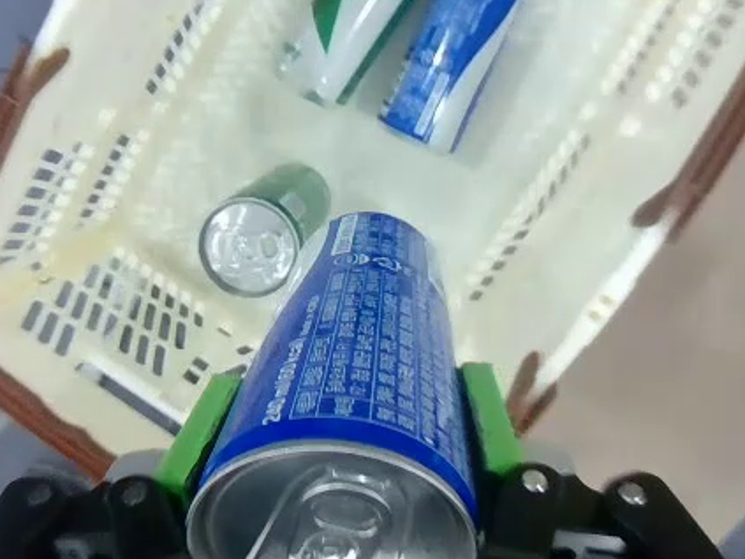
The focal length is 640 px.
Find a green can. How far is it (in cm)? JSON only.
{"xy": [258, 230], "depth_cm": 30.7}
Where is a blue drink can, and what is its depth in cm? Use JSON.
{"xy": [430, 106], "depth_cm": 35.5}
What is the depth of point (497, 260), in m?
0.374
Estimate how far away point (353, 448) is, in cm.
9.4
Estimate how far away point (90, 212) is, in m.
0.403
